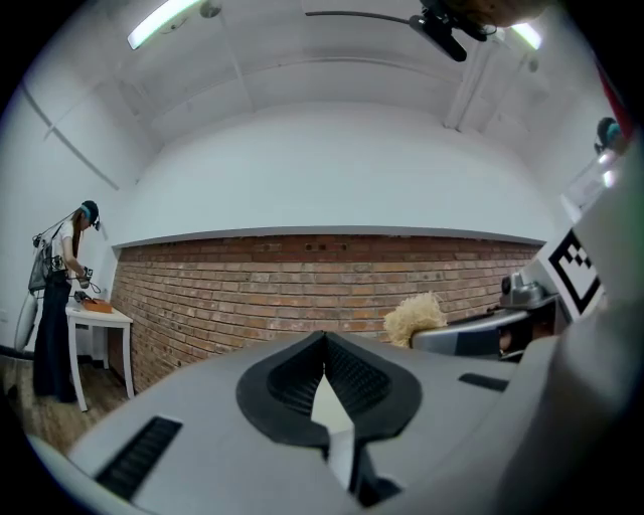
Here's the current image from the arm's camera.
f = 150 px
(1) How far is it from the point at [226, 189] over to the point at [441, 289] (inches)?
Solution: 56.3
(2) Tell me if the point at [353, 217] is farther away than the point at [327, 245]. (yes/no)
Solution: no
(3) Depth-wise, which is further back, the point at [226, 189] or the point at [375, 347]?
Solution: point at [226, 189]
